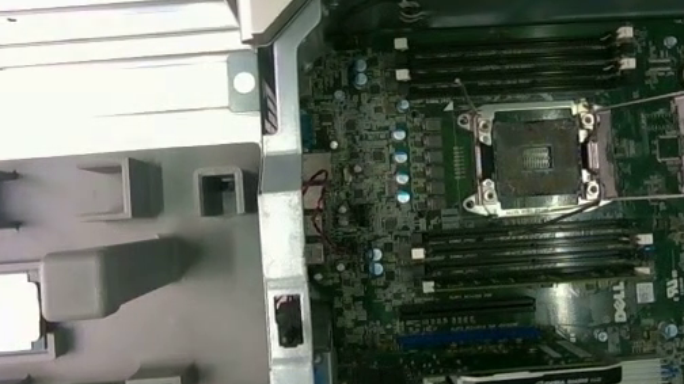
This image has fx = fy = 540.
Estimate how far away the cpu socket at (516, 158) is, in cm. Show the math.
Actual size ≈ 7.7 cm
Endpoints: (475, 161), (590, 155)
Size in pixels = √((590 - 475)² + (161 - 155)²) = 115 px
Depth = focal length · actual size / size in pixels = 540 · 7.7 / 115 = 36.2 cm
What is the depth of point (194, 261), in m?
0.37
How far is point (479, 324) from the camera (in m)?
0.35
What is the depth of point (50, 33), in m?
0.38
